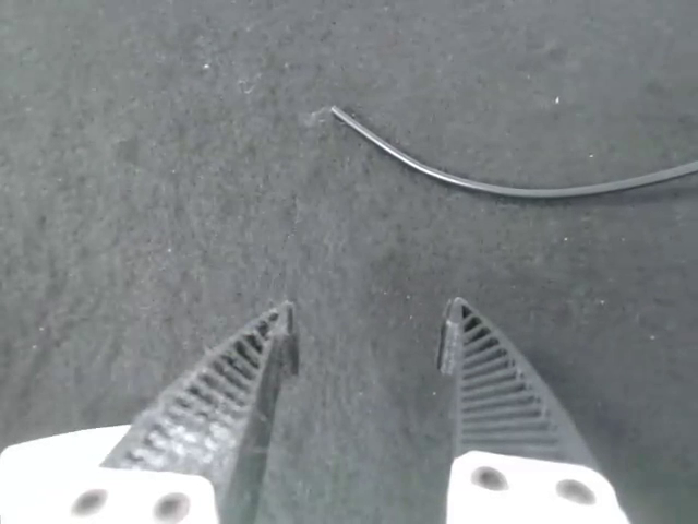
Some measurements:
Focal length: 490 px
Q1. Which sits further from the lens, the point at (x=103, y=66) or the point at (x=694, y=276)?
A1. Of the point at (x=694, y=276) and the point at (x=103, y=66), the more remote from the camera is the point at (x=103, y=66).

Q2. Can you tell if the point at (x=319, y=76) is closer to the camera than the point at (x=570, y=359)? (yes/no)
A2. No.

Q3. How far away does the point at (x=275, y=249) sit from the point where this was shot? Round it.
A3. The z-distance from the camera to the point at (x=275, y=249) is 17 centimetres.

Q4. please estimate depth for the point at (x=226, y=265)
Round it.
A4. From the lens, the point at (x=226, y=265) is about 17 centimetres away.

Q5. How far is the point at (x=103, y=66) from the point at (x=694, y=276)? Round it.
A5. The segment joining the point at (x=103, y=66) and the point at (x=694, y=276) has a length of 22 centimetres.

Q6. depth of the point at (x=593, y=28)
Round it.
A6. The estimated depth of the point at (x=593, y=28) from the camera is 16 centimetres.

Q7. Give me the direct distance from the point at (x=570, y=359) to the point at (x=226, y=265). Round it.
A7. Going straight from the point at (x=570, y=359) to the point at (x=226, y=265) covers 11 centimetres.

